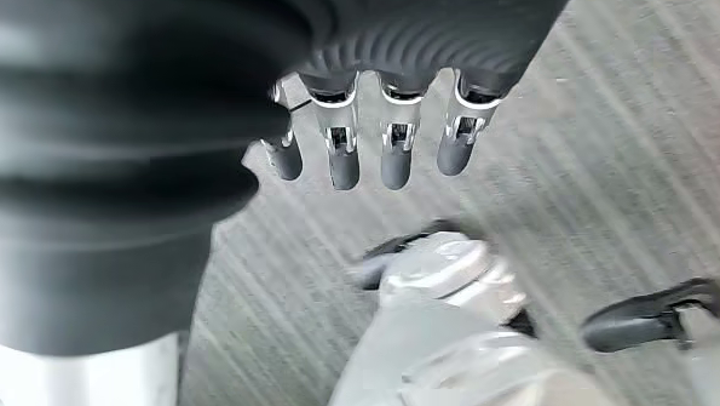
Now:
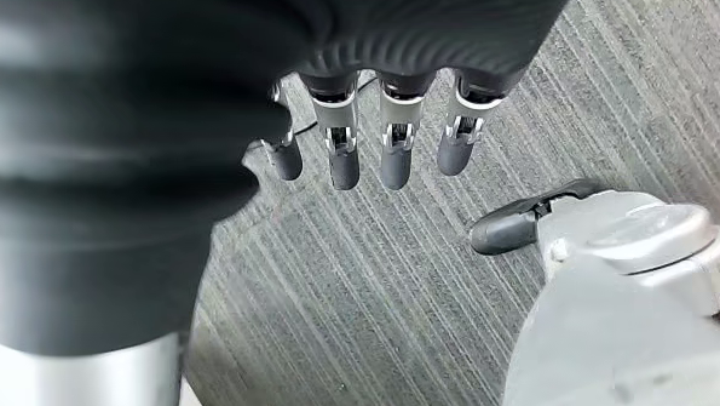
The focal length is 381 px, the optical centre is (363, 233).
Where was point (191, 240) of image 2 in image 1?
on the gripper
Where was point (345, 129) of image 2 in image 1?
on the gripper
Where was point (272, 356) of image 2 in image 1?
[202, 391]
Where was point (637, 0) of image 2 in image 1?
hidden
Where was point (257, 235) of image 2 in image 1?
hidden
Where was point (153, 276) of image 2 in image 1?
on the gripper
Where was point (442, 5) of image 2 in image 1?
on the gripper
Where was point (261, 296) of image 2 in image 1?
hidden
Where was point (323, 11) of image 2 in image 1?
on the gripper
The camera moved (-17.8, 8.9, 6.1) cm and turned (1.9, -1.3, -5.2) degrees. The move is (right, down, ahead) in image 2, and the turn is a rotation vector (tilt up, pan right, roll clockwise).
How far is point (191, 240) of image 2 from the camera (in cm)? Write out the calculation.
Same point in image 1: it moves with the camera, so can't triangulate
Depth ≈ 6.2 cm
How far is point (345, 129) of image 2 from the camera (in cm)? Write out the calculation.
Same point in image 1: it moves with the camera, so can't triangulate
Depth ≈ 16.4 cm
